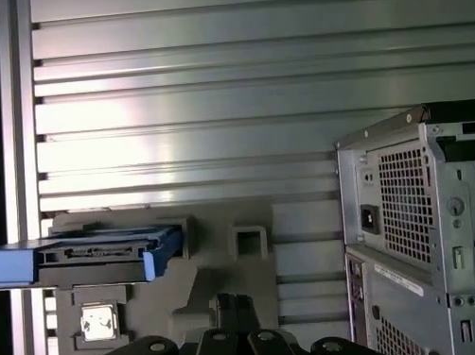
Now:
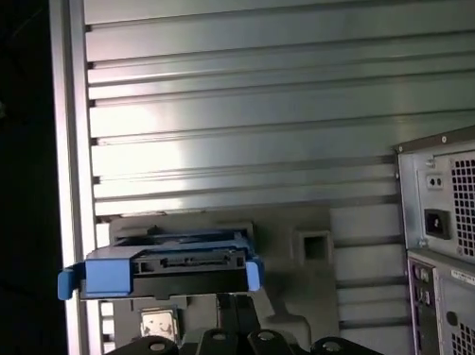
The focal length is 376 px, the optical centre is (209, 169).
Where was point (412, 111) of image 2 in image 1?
[353, 108]
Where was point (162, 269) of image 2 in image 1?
[66, 260]
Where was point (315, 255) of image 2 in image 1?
[251, 250]
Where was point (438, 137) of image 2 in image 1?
[362, 132]
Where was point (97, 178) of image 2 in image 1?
[44, 175]
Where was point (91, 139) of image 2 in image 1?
[37, 136]
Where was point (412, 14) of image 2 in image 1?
[354, 12]
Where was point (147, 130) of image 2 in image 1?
[92, 127]
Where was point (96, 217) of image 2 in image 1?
[41, 213]
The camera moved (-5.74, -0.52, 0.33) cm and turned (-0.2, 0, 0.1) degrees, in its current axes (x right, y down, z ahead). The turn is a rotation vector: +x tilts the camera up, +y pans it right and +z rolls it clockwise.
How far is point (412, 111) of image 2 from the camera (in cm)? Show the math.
Match in image 1: (353, 108)
Lens distortion: small
Without the rotation = (353, 108) rotated by (0.2, 0, -0.1) degrees = (353, 106)
Parallax in x = 353 - 412 = -59 px
Pixels from centre = 353 - 209 = 144 px
Depth = (focal length * move right - pixels from centre * move ahead) / parallax = (376 * (-5.74) - 144 * 0.33) / (-59) = (-2158.24 - 47.52) / (-59) = -2205.76 / (-59) = 37.4 cm
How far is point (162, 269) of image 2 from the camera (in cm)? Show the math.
Match in image 1: (66, 260)
Lens distortion: small
Without the rotation = (66, 260) rotated by (0.2, 0, -0.1) degrees = (66, 259)
Parallax in x = 66 - 162 = -96 px
Pixels from centre = 66 - 209 = -143 px
Depth = (focal length * move right - pixels from centre * move ahead) / parallax = (376 * (-5.74) - (-143) * 0.33) / (-96) = (-2158.24 - (-47.19)) / (-96) = -2111.05 / (-96) = 22.0 cm
